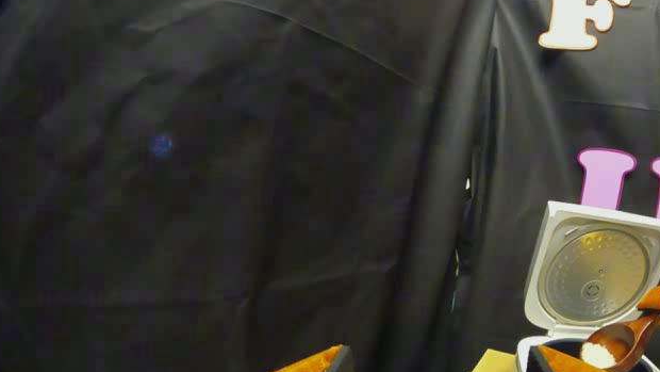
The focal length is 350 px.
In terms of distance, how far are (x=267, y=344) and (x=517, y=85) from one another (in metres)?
0.928

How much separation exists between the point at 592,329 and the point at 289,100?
2.038 ft

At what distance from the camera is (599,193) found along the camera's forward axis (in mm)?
654

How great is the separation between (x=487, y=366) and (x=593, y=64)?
94.9cm

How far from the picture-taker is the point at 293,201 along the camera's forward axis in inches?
17.64

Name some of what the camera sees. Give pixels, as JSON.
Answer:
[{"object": "spoon", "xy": [615, 342]}]

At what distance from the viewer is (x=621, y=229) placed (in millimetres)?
363

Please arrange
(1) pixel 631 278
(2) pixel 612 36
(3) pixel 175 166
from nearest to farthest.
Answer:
(3) pixel 175 166 < (1) pixel 631 278 < (2) pixel 612 36

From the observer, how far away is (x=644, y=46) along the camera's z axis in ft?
1.835

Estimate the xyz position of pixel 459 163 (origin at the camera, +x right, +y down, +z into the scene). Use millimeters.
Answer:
(316, -65, 795)

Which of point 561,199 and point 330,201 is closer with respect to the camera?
point 330,201

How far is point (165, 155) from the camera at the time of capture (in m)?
0.311

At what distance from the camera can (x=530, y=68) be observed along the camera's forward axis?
31.25 inches

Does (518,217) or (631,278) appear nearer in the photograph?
(631,278)

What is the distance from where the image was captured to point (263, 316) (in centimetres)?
43.0

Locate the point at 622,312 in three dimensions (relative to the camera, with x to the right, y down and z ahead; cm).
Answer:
(47.1, 25.0, 37.6)

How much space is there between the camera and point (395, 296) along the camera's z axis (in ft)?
2.399

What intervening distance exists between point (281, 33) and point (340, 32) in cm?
10.8
